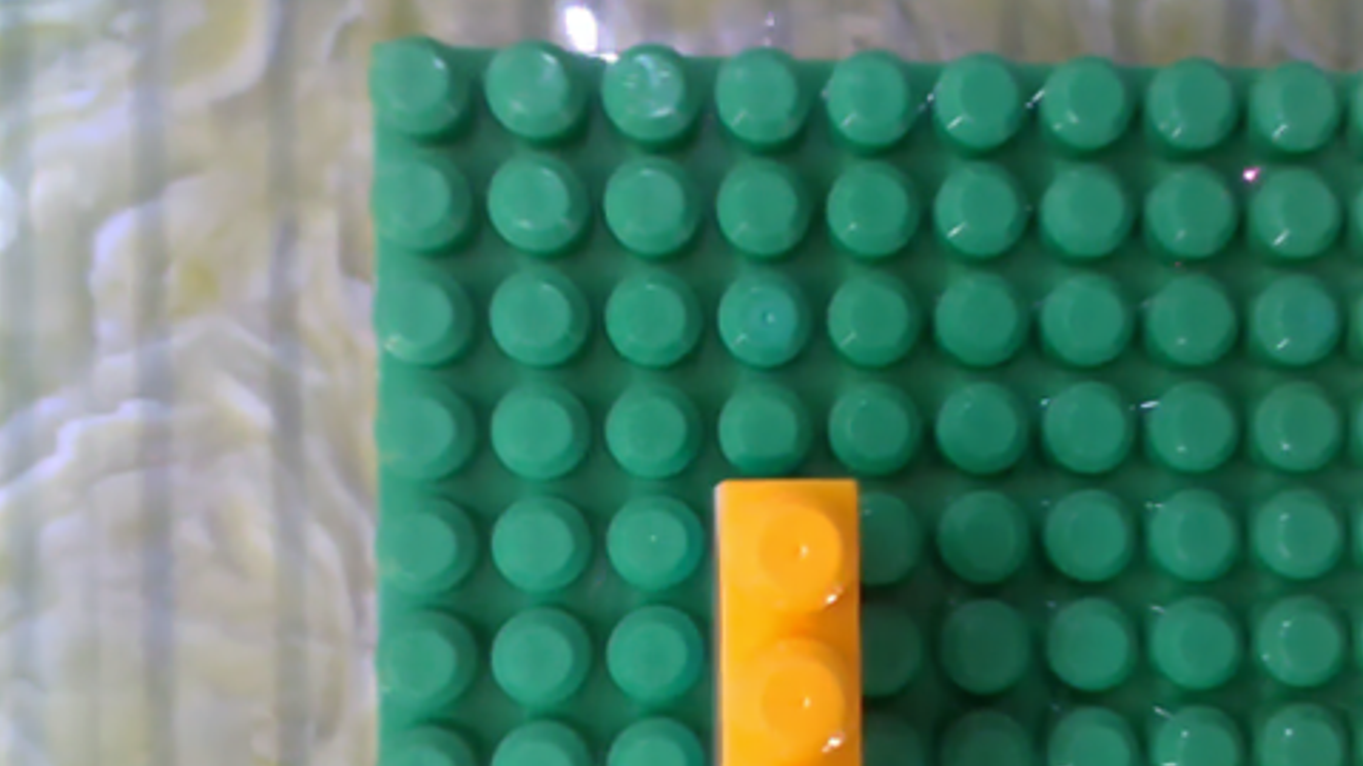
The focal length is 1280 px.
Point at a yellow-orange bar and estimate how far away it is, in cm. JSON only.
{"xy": [789, 525], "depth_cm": 27.1}
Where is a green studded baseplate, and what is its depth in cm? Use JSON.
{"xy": [1188, 320], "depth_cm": 37.6}
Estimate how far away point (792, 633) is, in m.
0.280
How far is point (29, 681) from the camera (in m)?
0.399
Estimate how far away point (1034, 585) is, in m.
0.376
